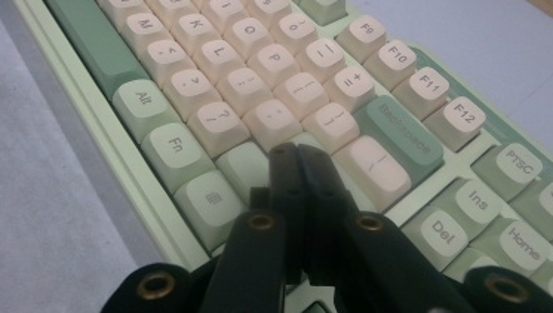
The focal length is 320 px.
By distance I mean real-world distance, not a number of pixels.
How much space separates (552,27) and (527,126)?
135 millimetres

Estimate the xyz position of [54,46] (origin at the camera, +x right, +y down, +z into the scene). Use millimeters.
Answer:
(-92, -45, 129)

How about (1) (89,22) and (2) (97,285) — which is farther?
(1) (89,22)

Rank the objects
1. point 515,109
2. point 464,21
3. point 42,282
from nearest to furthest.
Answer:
point 42,282, point 515,109, point 464,21

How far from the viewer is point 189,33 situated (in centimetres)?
13.5

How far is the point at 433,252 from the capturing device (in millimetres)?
106

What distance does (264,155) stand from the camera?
0.12m

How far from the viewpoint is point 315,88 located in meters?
0.13

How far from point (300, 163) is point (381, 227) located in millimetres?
29

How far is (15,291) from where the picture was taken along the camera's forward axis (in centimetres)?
9.9

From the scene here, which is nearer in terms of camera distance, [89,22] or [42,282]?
[42,282]

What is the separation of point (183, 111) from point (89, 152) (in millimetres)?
46

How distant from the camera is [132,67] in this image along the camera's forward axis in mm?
122

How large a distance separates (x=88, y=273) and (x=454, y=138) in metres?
0.15

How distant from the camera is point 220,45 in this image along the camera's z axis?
134 mm

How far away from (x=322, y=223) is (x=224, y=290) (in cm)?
2.9

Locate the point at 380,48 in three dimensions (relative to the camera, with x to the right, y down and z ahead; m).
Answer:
(0.047, -0.049, 0.148)

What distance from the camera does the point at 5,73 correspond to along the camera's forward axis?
0.14 m

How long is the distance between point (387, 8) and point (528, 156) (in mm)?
156

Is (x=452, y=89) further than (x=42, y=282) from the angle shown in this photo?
Yes

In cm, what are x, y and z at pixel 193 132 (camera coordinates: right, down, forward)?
(-3.0, -0.9, 11.6)

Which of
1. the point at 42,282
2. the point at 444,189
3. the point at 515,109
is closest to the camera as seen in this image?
the point at 42,282

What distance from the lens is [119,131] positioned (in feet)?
0.37
